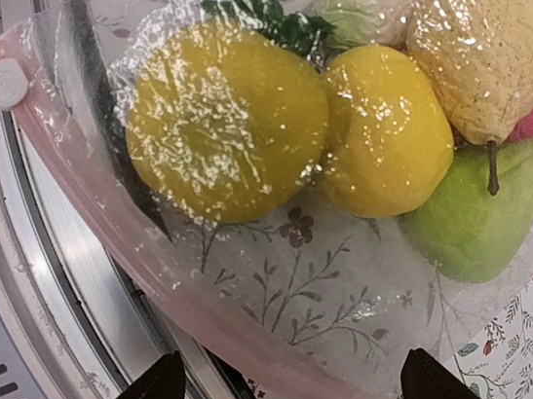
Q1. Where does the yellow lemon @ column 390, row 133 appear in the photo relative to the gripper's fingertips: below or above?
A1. above

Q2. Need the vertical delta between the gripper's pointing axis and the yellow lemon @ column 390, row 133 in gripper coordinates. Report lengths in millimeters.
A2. up: 62

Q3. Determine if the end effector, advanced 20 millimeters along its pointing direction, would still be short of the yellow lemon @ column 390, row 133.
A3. yes

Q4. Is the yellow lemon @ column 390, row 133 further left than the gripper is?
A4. no

